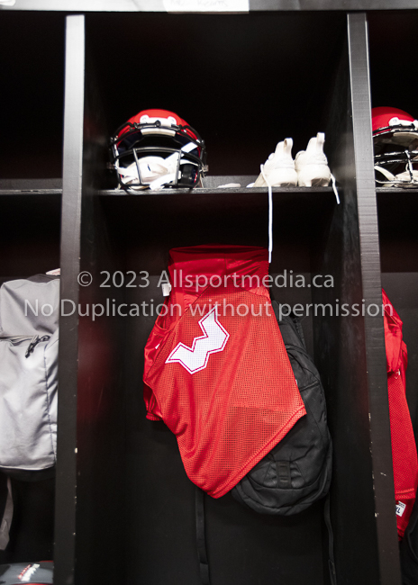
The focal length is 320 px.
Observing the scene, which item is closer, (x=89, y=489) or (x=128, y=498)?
(x=89, y=489)

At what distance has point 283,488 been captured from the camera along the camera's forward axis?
0.86 meters

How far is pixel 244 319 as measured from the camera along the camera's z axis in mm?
1003

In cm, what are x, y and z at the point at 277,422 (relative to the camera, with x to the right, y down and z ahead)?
(19, 36, 88)

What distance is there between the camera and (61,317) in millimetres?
690

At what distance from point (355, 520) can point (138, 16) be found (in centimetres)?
134

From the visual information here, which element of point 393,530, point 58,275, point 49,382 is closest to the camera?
point 393,530

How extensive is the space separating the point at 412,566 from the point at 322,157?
1125 mm

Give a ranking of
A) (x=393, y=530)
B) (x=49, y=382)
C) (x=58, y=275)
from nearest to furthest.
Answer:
(x=393, y=530) → (x=49, y=382) → (x=58, y=275)

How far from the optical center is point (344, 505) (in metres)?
0.84

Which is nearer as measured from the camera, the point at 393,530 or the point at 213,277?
the point at 393,530

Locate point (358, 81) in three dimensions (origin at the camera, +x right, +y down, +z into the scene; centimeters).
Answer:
(36, -51, 77)

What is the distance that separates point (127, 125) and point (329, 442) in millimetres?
1044

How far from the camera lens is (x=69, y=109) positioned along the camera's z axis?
74 cm

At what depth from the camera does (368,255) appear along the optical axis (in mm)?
726

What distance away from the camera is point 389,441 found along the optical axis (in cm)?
69

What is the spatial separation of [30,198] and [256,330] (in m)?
0.73

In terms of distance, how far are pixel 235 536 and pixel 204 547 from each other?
0.34 feet

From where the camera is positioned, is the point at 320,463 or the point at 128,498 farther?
the point at 128,498

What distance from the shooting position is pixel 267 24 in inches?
31.5

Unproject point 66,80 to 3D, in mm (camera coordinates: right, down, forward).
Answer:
(-342, -507, 756)

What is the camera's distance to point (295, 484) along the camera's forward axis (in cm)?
86

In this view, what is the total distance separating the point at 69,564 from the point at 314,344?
870 millimetres
